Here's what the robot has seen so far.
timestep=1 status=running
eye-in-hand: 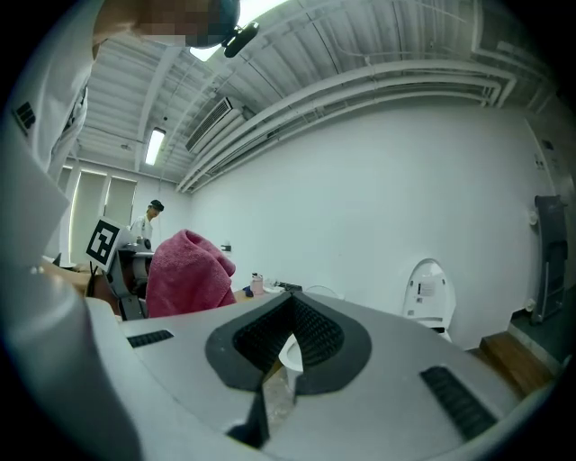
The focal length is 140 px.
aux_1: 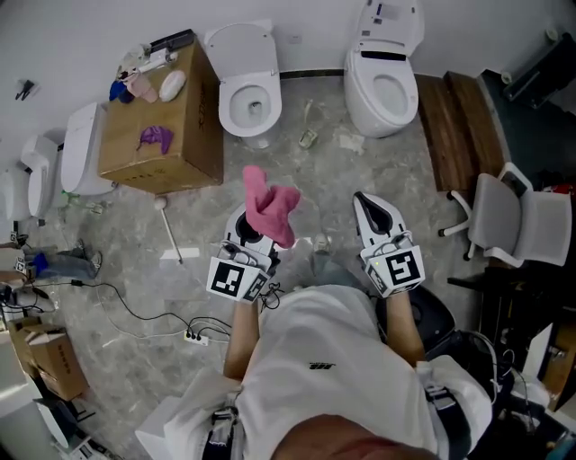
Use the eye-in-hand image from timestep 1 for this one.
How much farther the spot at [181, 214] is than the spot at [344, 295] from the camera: 2.16m.
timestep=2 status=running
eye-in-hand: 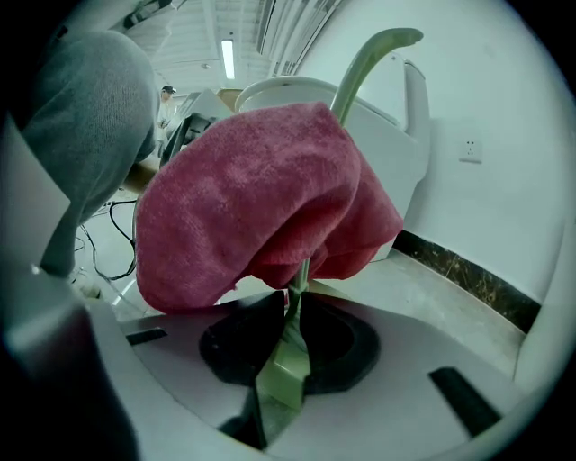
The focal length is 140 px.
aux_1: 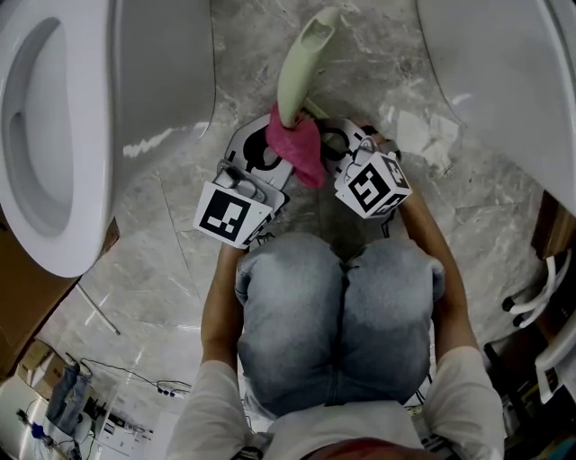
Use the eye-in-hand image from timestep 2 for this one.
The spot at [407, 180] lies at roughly 0.28m from the camera.
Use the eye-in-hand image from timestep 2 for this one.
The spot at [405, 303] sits 0.22m from the camera.
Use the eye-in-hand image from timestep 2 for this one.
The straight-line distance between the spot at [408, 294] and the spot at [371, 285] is 0.10m.
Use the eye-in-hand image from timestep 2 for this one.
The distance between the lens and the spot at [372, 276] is 0.31m.
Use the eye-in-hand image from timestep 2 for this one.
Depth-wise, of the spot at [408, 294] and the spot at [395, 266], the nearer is the spot at [408, 294].
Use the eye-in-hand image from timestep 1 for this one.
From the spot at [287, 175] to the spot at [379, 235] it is 1.19m.
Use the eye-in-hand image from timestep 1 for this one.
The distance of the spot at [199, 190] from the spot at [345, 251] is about 3.92m.
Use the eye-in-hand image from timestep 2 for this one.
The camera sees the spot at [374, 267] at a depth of 0.36m.
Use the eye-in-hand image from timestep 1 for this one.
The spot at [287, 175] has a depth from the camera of 1.57m.
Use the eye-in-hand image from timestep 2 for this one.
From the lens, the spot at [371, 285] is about 0.28m away.
